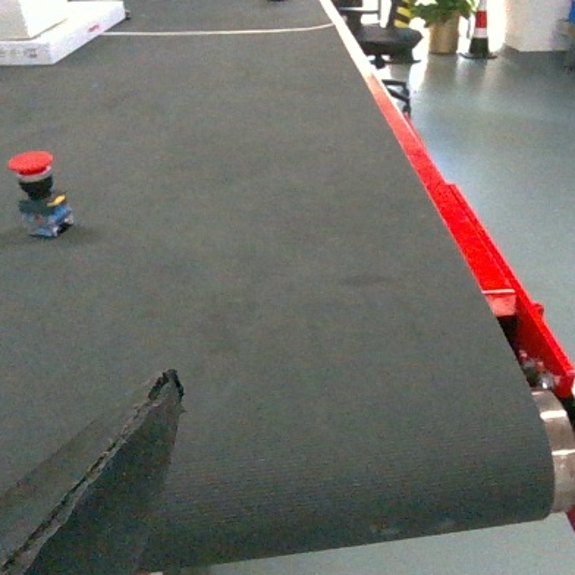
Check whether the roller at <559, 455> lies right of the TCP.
yes
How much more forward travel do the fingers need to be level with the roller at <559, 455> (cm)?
19.6
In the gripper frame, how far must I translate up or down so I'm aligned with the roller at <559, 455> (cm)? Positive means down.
24.0
